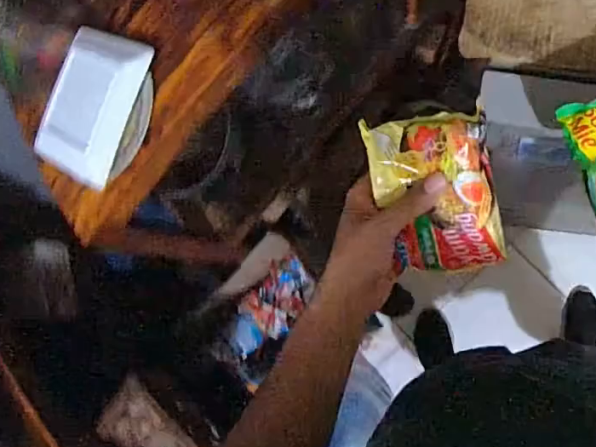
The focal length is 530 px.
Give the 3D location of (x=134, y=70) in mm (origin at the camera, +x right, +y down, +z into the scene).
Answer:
(-241, -192, 688)

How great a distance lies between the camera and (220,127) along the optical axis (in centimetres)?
109.5

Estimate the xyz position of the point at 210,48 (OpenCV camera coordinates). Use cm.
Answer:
(-14.1, -24.3, 74.0)

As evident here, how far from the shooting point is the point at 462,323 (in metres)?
1.408

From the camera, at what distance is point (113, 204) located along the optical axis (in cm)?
77.1

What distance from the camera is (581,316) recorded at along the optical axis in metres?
1.336

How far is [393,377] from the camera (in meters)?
1.531

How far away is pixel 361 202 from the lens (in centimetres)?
41.6

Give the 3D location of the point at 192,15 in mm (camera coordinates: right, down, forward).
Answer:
(-182, -300, 759)

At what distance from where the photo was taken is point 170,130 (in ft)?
2.474

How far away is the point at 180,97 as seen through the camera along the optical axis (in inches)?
29.56

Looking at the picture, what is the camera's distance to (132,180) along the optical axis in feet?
2.528
